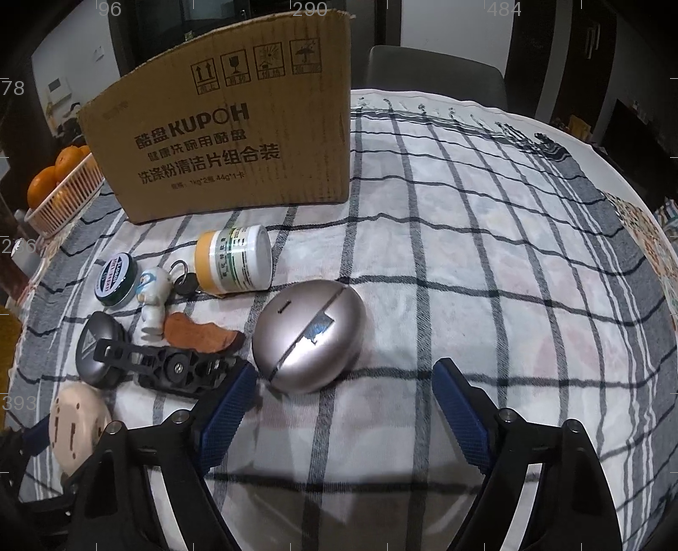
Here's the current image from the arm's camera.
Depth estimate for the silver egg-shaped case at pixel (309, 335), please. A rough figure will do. The silver egg-shaped case at pixel (309, 335) sits 11 cm from the camera.
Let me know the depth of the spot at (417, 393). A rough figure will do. The distance between the lens and the spot at (417, 393) is 12 cm.
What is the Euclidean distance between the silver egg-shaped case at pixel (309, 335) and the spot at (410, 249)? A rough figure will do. Taking depth into account, the silver egg-shaped case at pixel (309, 335) and the spot at (410, 249) are 10 cm apart.
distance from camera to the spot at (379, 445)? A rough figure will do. Measured from the camera, the spot at (379, 445) is 11 cm away.
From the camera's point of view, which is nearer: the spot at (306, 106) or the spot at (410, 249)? Comparing the spot at (306, 106) with the spot at (410, 249), the nearer to the camera is the spot at (306, 106).
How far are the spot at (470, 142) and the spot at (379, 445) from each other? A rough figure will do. The spot at (379, 445) lies at a distance from the spot at (470, 142) of about 36 cm.
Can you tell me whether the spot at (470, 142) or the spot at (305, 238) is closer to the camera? Between the spot at (470, 142) and the spot at (305, 238), the one more in the foreground is the spot at (305, 238).
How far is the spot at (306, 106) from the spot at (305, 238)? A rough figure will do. Measured in 3D, the distance from the spot at (306, 106) to the spot at (305, 238) is 9 cm.
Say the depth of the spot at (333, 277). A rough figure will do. The spot at (333, 277) lies at roughly 16 cm from the camera.
